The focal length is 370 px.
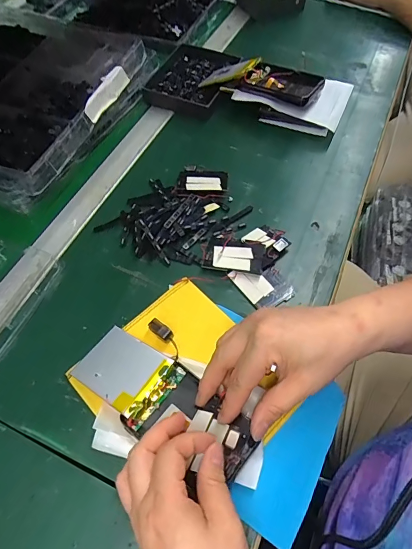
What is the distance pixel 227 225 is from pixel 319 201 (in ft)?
0.406

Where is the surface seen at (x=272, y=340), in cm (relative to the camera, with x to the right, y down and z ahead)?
(5.0, 4.9, 27.4)

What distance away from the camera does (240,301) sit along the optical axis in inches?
15.34

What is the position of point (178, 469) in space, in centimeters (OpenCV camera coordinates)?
(-1.8, 13.2, 24.8)

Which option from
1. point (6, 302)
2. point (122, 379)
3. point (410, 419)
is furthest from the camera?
point (410, 419)

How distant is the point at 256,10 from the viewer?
2.473 ft

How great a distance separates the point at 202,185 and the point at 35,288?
232mm

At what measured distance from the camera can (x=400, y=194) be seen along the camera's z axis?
75.7 cm

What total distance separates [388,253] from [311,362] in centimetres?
51.0

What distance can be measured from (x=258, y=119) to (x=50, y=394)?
45.8cm

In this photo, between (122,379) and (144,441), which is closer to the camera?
(144,441)

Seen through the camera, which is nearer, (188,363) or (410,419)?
(188,363)

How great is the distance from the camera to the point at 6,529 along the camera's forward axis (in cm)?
29.2

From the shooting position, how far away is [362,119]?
552mm

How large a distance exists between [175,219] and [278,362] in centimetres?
21.4

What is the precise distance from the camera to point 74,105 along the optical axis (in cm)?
47.8

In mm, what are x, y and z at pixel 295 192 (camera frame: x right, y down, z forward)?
(115, -106, 475)

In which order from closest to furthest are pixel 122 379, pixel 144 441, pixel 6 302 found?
pixel 144 441 < pixel 122 379 < pixel 6 302

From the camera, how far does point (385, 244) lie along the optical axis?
707 millimetres

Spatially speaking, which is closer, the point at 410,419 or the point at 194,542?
the point at 194,542

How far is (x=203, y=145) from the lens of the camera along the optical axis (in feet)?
1.706

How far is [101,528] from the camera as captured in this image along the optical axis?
0.951 feet

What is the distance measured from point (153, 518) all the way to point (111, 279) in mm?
243
